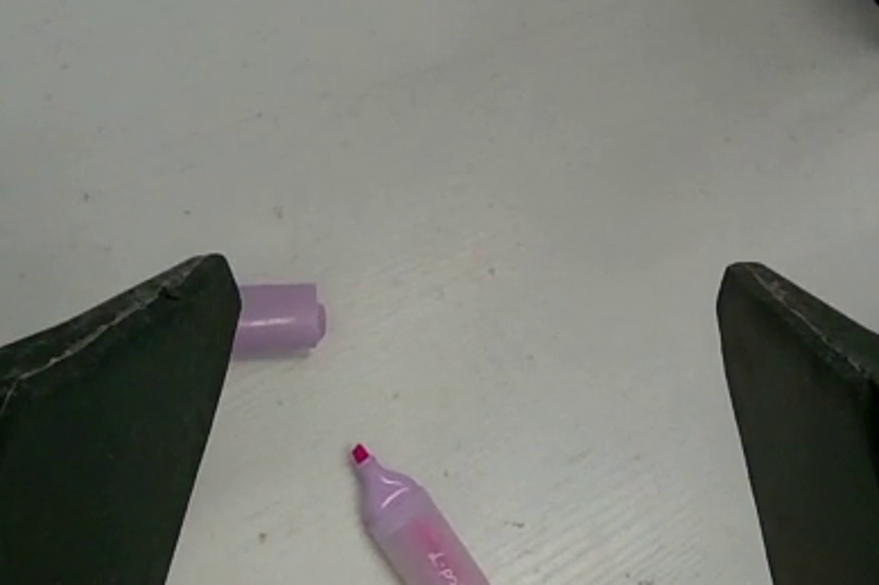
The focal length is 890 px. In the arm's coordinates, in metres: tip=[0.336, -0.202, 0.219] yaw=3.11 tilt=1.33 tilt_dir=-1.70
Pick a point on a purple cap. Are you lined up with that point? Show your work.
Purple cap: at (283, 317)
Spot straight below the gripper: (302, 440)
Error right in the image ~ -0.012 m
Error up in the image ~ 0.040 m
Image right, in the arm's axes = (cos(yaw), sin(yaw)) = (cos(3.11), sin(3.11)) = (-1.000, 0.032)
Image up, in the arm's axes = (-sin(yaw), cos(yaw)) = (-0.032, -1.000)
Move = error right * image right + error up * image up = -0.012 * (-1.000, 0.032) + 0.040 * (-0.032, -1.000) = (0.011, -0.040) m
New position = tip + move = (0.336, -0.202) + (0.011, -0.040) = (0.347, -0.242) m
Distance to move = sqrt(0.011**2 + (-0.040)**2) = 0.041 m
Lined up (within 0.02 m)? 0.041 >= 0.02, so no
